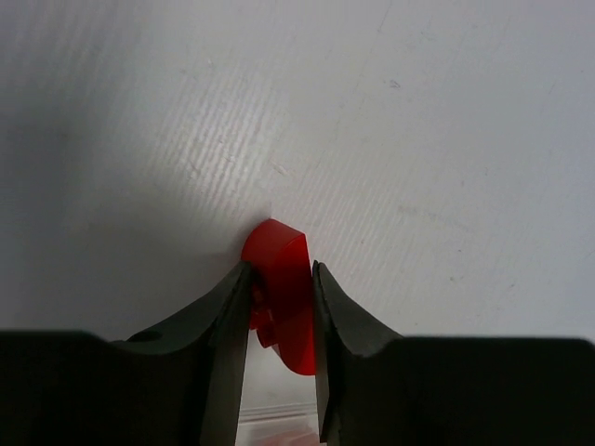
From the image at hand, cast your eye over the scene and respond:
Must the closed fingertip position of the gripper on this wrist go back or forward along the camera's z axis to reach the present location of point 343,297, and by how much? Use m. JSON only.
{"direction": "back", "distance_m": 0.046}

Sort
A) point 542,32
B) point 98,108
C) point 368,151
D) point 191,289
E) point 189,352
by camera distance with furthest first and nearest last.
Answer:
point 542,32 > point 368,151 > point 191,289 > point 98,108 > point 189,352

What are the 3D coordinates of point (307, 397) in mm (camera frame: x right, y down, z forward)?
(5, 90, 192)

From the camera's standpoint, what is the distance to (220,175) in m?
0.15

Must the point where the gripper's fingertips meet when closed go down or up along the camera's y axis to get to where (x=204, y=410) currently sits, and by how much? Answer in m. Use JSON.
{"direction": "down", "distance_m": 0.018}

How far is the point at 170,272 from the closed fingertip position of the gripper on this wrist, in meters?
0.05

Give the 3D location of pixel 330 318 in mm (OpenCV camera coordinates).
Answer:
(8, 22, 88)

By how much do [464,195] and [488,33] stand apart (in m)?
0.09

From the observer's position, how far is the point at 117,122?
0.431ft

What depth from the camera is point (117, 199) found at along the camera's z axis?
13.6cm

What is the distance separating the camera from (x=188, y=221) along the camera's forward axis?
14.9cm

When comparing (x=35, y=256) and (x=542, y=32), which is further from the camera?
(x=542, y=32)

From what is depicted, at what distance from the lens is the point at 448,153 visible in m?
0.20

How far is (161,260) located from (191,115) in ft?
0.19

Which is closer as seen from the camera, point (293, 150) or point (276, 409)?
point (293, 150)

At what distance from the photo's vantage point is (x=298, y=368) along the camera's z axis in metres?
0.14

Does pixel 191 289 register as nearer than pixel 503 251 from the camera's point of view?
Yes

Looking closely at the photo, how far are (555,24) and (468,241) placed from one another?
0.14m

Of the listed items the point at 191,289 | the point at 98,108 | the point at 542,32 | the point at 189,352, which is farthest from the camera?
the point at 542,32

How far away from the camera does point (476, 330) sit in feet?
0.79

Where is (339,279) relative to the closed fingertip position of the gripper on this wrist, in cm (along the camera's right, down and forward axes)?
(2.8, 0.9, 3.7)

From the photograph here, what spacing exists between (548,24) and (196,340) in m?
0.26

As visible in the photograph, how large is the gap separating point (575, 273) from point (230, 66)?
0.966 ft

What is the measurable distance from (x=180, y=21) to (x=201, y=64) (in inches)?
0.63

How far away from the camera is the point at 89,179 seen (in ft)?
0.43

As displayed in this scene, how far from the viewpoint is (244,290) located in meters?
0.12

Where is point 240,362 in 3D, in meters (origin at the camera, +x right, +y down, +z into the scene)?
(-0.018, 0.041, 0.111)
